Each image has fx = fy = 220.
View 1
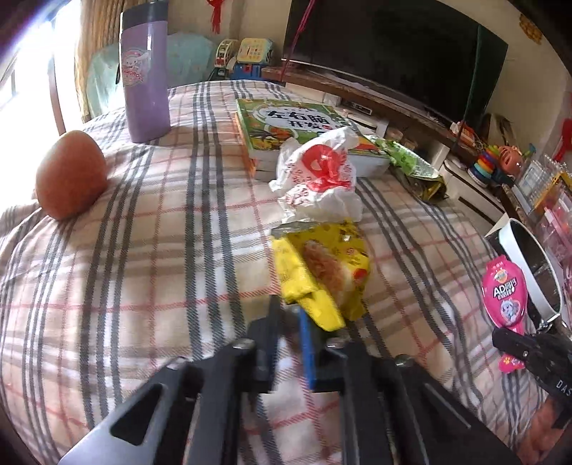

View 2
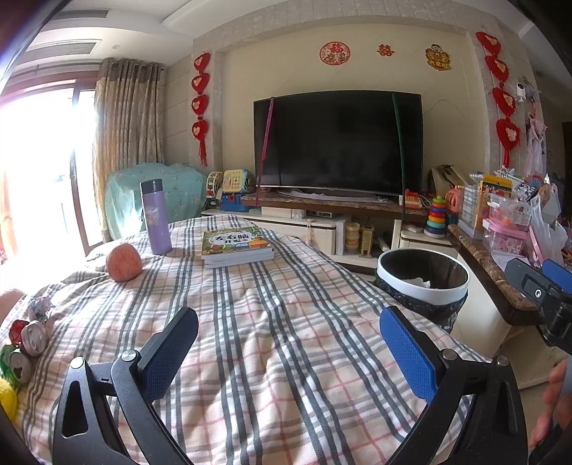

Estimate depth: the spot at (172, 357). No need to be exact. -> 7 cm
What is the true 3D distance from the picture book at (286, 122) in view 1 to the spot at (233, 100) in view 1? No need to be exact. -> 18 cm
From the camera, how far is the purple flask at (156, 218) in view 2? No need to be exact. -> 49 cm
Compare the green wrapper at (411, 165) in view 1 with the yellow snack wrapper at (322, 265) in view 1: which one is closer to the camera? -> The yellow snack wrapper
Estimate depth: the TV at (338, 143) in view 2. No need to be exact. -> 134 cm
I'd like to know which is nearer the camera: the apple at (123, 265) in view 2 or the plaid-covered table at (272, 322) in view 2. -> The plaid-covered table
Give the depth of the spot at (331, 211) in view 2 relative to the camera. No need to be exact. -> 135 cm
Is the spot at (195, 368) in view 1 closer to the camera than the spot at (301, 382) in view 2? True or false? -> True
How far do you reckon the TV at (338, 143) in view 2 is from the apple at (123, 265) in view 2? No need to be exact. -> 138 cm
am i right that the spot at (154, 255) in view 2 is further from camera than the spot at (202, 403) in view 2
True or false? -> True
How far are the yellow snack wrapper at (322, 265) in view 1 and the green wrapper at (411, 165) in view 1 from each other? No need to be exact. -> 22 cm
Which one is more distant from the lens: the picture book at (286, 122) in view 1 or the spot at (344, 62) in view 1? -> The spot at (344, 62) in view 1
